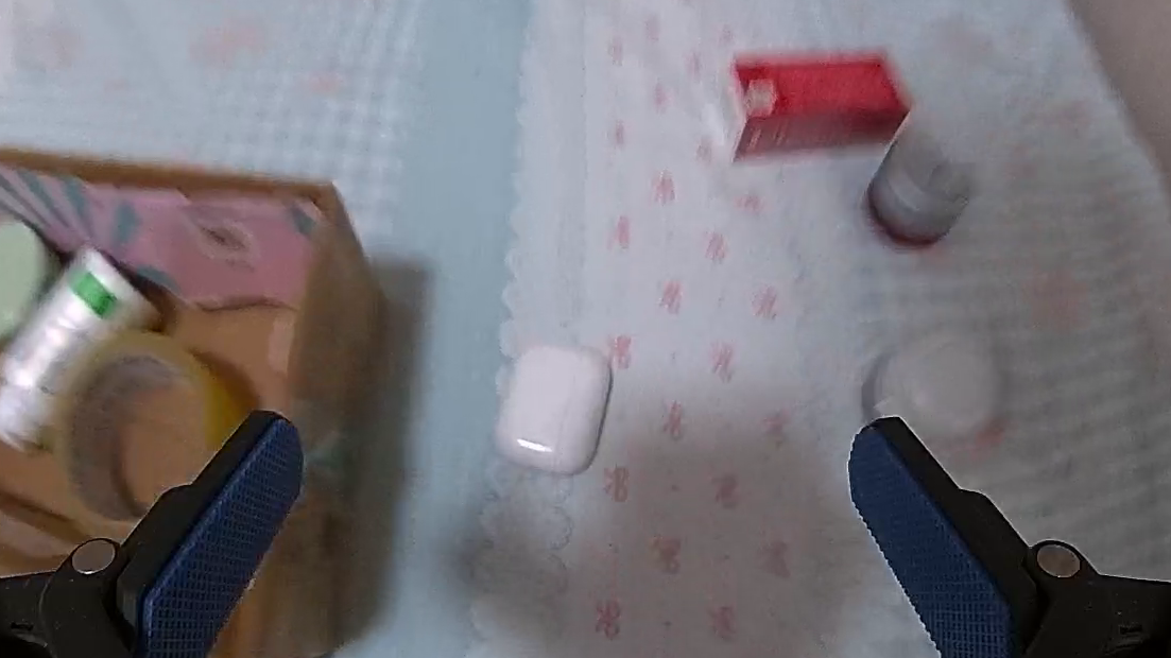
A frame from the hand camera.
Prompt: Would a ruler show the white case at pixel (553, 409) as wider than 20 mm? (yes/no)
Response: yes

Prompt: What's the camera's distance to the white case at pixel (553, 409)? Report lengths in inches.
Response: around 9.2 in

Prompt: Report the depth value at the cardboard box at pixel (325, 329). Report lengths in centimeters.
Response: around 20.8 cm

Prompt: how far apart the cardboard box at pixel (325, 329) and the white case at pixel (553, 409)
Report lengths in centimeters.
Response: around 8.6 cm

